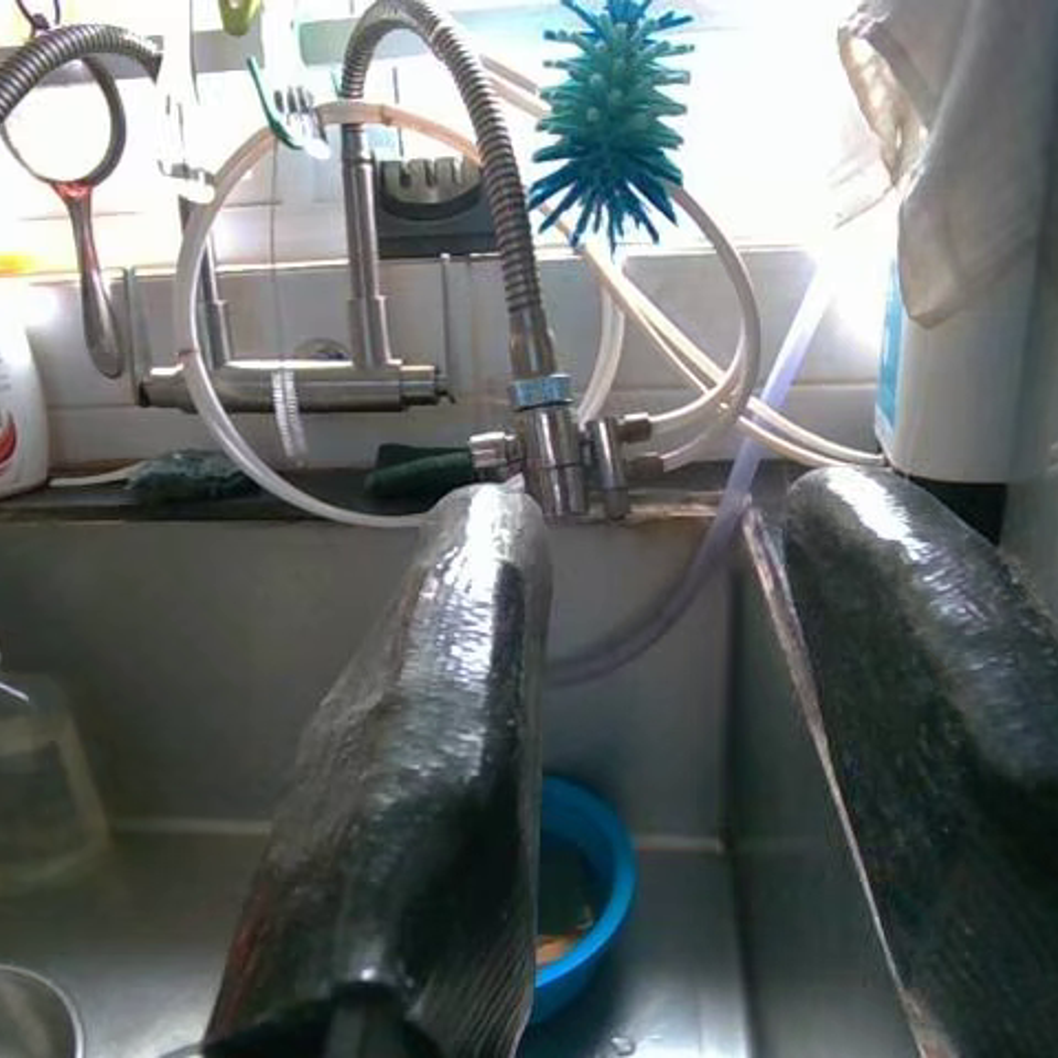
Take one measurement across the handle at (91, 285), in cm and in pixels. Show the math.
Physical size ≈ 12.1 cm
Edges: (71, 183), (110, 378)
Size in pixels = sqrt((110 - 71)^2 + (378 - 183)^2) = 199 px
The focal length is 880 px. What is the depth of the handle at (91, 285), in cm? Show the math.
Distance from the camera = focal length * physical size / size in pixels = 880 * 12.1 / 199 = 53.5 cm
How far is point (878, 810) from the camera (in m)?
0.07
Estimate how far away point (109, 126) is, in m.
0.53
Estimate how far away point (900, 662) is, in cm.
6.8
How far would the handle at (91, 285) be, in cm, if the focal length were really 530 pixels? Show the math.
Distance from the camera = focal length * physical size / size in pixels = 530 * 12.1 / 199 = 32.2 cm
